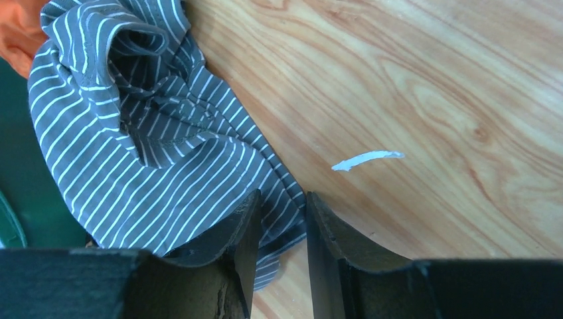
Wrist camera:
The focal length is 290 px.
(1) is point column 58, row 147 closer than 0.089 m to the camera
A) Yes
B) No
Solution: B)
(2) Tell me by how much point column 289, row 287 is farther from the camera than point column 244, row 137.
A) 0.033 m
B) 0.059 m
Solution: A)
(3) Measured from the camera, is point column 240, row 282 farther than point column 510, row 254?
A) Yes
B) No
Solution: B)
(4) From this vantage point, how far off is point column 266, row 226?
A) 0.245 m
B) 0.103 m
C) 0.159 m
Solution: C)
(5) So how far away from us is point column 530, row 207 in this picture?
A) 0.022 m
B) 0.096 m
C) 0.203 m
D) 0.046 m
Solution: B)
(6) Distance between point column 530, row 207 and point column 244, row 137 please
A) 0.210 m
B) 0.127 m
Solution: B)
